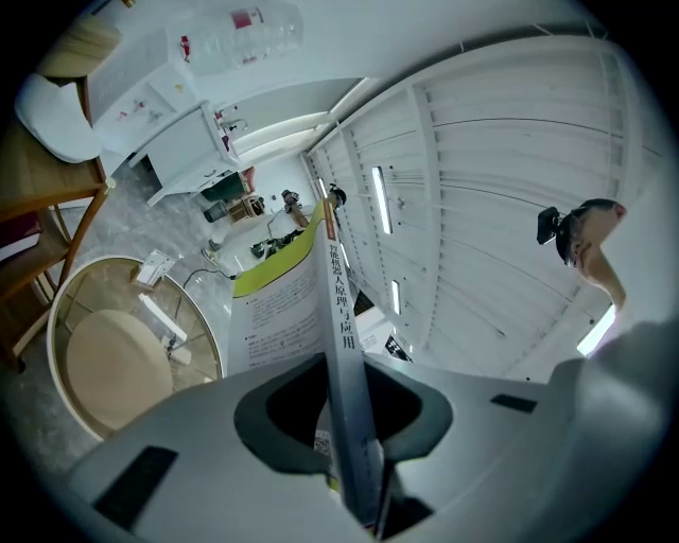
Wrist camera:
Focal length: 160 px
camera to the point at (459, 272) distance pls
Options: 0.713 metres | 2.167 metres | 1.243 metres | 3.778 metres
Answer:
2.167 metres
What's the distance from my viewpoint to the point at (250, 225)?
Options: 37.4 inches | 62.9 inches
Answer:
62.9 inches
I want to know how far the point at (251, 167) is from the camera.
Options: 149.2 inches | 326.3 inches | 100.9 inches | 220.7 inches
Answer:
149.2 inches
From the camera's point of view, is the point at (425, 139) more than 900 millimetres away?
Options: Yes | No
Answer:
Yes
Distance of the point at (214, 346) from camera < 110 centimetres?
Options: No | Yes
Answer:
Yes
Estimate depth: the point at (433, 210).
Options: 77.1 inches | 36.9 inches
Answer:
77.1 inches
